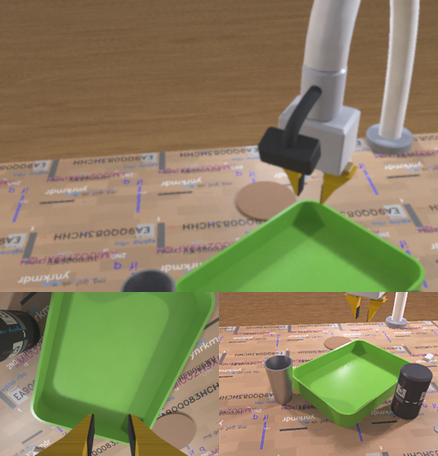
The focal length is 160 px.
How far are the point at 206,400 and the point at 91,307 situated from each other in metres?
0.289

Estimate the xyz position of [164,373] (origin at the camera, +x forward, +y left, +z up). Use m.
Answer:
(0.306, -0.105, 0.000)

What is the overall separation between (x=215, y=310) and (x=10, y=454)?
1.701 feet

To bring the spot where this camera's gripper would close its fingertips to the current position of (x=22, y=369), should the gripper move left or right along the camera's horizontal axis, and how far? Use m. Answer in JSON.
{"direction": "left", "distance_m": 0.167}

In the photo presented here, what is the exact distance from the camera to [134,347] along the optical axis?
11.32 inches

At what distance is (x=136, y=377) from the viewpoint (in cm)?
30.8

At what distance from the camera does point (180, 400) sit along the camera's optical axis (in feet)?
1.082

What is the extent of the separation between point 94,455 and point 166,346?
295 millimetres

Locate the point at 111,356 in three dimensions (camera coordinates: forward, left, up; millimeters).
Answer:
(293, -3, 32)

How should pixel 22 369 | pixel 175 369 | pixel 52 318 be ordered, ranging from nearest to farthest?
1. pixel 52 318
2. pixel 175 369
3. pixel 22 369

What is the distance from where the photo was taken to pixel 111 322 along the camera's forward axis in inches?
10.74

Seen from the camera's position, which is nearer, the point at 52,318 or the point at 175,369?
the point at 52,318

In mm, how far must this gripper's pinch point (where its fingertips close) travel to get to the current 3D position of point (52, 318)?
191

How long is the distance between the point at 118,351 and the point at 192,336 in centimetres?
12.2

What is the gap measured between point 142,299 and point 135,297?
1.2 centimetres

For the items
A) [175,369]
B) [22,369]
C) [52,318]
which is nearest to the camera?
[52,318]

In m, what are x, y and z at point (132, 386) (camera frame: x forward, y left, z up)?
(0.314, -0.045, -0.025)

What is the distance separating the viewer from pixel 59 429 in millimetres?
352

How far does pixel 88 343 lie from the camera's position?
28.5 centimetres

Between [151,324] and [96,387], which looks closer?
[151,324]

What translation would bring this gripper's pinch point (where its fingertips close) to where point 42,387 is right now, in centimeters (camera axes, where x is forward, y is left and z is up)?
(18.4, 13.1, 1.2)

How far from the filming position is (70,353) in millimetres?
291

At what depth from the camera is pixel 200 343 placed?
289mm

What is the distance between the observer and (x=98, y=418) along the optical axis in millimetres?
340

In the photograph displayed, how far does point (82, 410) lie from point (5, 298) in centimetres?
24.0
